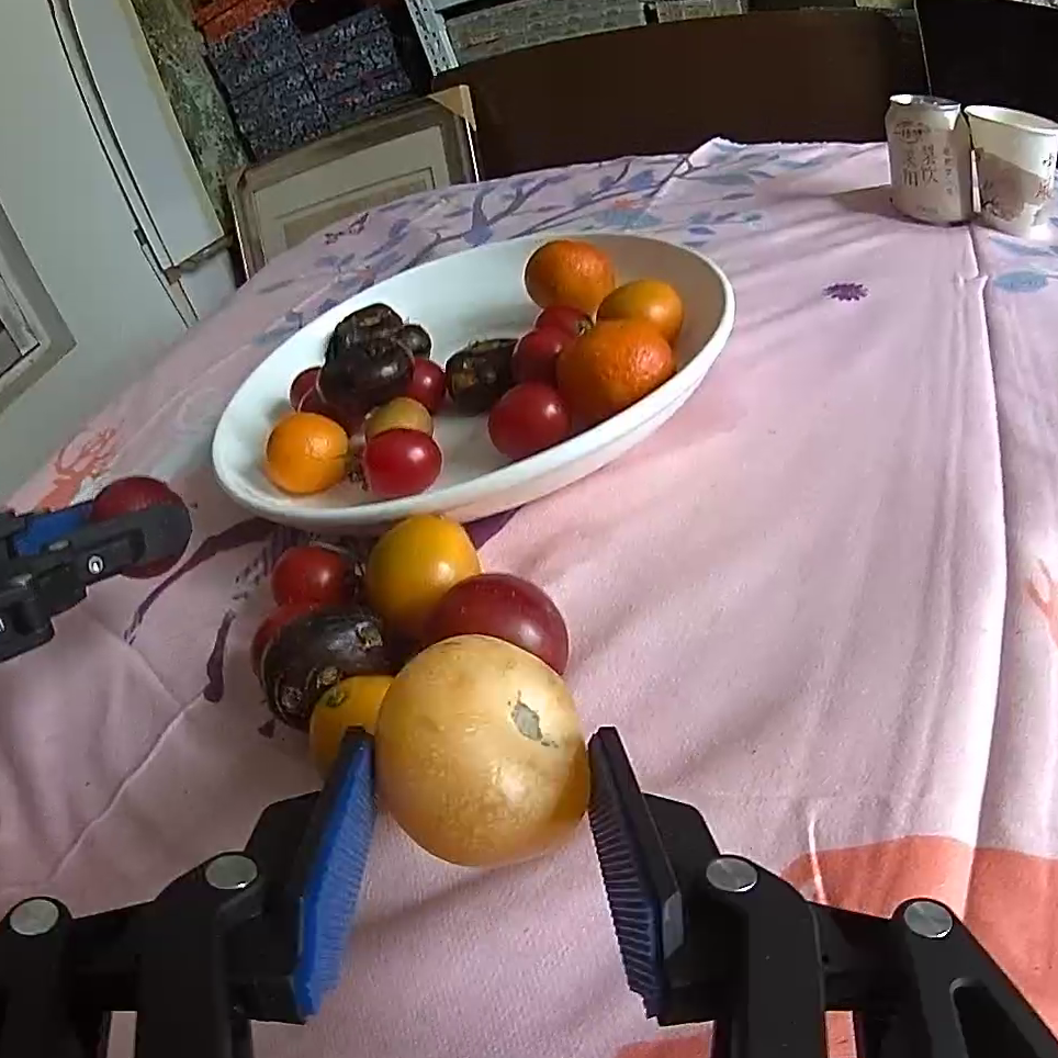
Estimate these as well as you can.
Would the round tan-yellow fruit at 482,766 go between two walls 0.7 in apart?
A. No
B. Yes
A
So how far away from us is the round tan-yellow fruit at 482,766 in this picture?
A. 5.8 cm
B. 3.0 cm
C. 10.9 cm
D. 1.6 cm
C
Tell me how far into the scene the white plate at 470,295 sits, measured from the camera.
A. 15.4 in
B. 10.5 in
A
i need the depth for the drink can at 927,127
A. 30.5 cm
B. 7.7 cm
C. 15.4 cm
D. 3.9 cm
A
